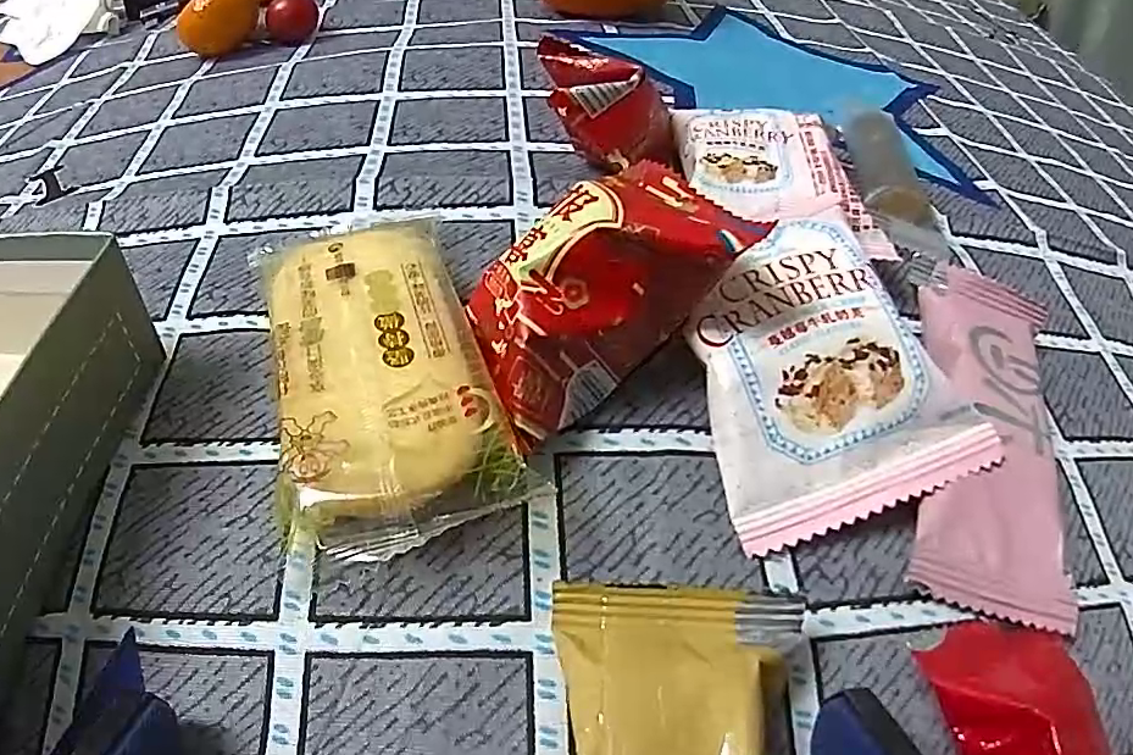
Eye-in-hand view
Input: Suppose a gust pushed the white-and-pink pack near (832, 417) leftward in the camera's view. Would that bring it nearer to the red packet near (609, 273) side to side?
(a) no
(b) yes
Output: b
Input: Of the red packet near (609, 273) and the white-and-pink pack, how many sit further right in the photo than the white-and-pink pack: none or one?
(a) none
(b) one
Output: a
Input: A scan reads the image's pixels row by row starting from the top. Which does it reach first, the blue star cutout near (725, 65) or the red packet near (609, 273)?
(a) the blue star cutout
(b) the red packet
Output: a
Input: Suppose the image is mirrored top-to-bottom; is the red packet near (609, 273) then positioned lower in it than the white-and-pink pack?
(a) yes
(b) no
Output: a
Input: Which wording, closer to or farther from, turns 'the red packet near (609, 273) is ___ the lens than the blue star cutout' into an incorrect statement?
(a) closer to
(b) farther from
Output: b
